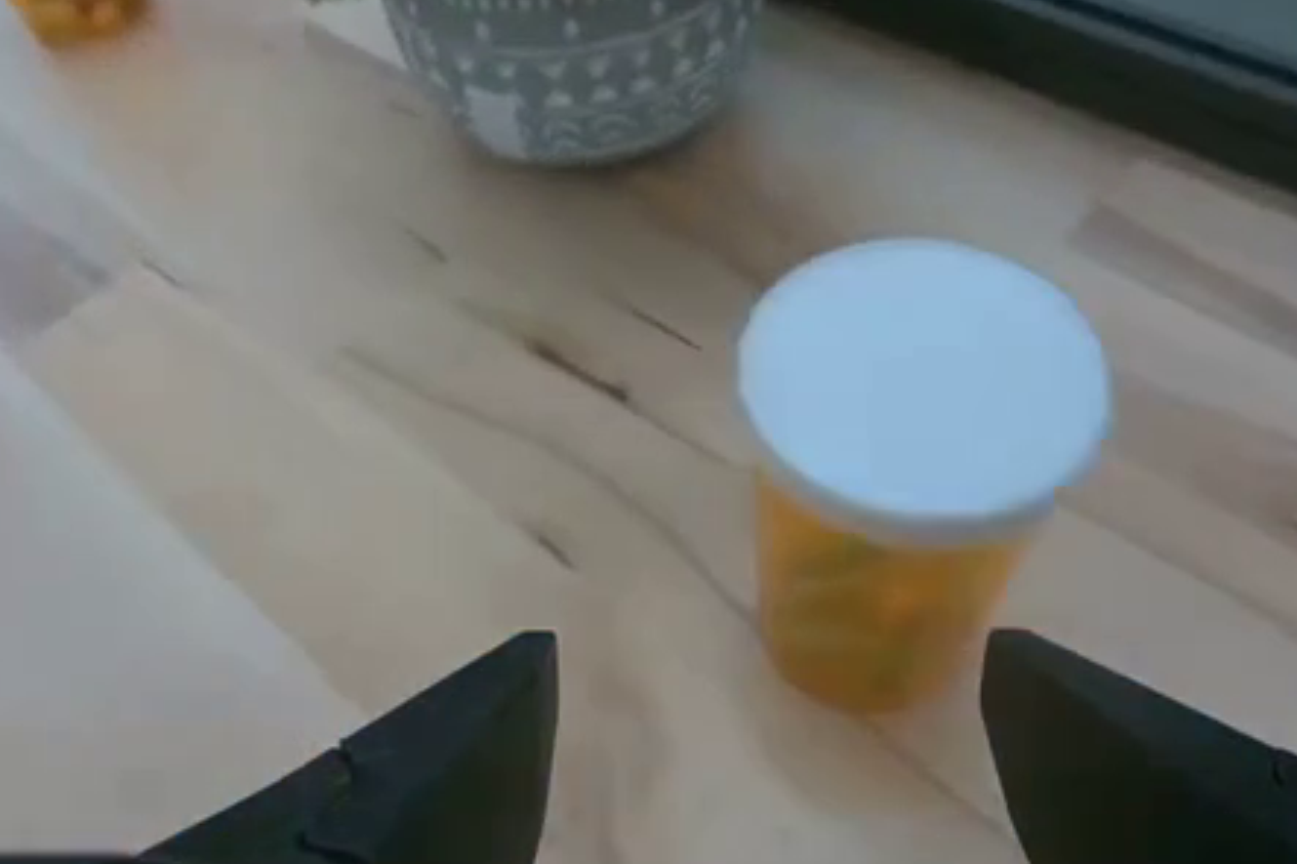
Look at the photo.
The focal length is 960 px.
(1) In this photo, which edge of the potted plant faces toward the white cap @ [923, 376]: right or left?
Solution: right
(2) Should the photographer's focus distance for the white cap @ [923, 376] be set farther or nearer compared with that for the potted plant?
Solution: nearer
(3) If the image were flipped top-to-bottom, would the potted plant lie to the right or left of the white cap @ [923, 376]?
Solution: left
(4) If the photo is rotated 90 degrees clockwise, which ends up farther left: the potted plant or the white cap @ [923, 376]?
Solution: the white cap
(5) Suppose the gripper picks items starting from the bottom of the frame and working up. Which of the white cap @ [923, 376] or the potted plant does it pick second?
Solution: the potted plant
